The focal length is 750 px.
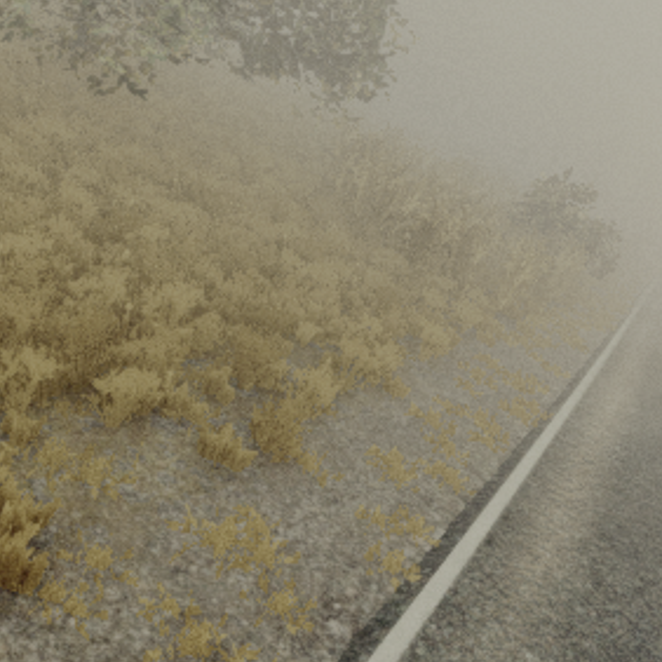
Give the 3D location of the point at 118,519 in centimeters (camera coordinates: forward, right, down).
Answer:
(565, -148, 135)

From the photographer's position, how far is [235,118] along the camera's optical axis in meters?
22.2

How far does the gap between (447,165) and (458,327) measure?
1626cm

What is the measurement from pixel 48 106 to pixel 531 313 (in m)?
11.6

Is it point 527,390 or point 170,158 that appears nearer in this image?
point 527,390

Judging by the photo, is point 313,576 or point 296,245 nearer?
point 313,576

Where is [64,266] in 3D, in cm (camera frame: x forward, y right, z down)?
(854, -281, -70)

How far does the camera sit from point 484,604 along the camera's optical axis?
20.8 feet

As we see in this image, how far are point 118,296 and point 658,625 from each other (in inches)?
259

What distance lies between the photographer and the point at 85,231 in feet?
33.2

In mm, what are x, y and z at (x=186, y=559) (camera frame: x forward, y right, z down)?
(5585, -992, 1638)

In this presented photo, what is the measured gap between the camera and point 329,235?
13844 mm

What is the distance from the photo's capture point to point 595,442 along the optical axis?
452 inches

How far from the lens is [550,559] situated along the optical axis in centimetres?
748

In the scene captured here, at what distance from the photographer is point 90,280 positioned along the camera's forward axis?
317 inches

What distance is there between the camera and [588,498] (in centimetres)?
931

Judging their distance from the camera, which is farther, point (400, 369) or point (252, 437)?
point (400, 369)

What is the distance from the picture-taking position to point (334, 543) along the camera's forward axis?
6.51 m

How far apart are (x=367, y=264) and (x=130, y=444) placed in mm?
10143

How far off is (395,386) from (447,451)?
1311 mm

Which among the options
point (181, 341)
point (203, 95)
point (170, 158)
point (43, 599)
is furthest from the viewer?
point (203, 95)

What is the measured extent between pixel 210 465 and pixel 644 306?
2850 centimetres

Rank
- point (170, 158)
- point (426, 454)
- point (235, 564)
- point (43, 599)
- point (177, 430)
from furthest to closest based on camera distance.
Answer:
point (170, 158) → point (426, 454) → point (177, 430) → point (235, 564) → point (43, 599)
